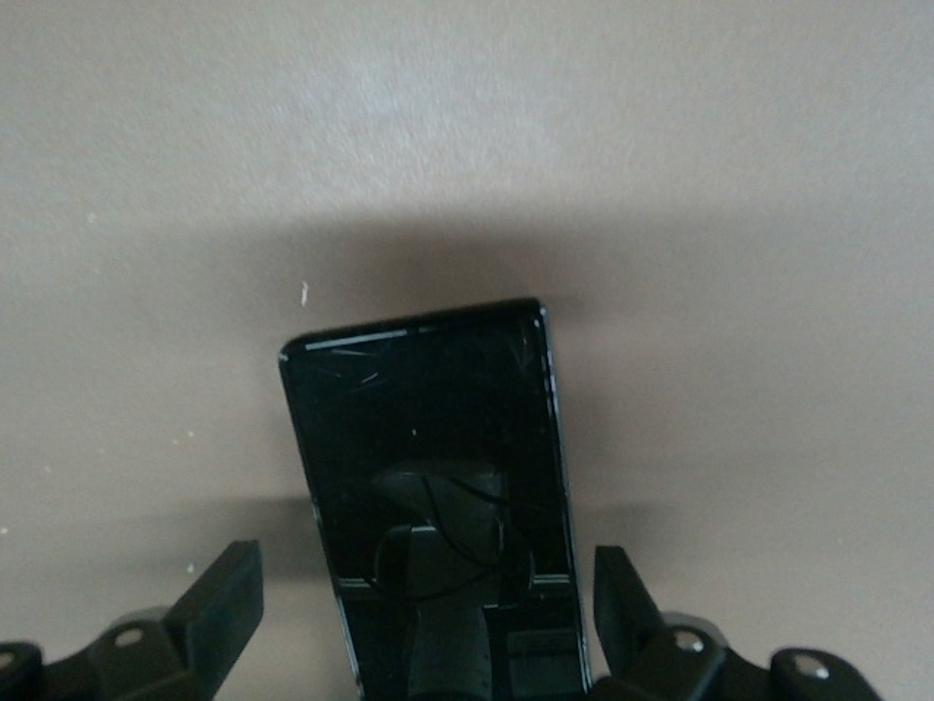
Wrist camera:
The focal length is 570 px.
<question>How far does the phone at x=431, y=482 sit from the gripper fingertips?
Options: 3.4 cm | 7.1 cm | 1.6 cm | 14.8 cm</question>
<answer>3.4 cm</answer>
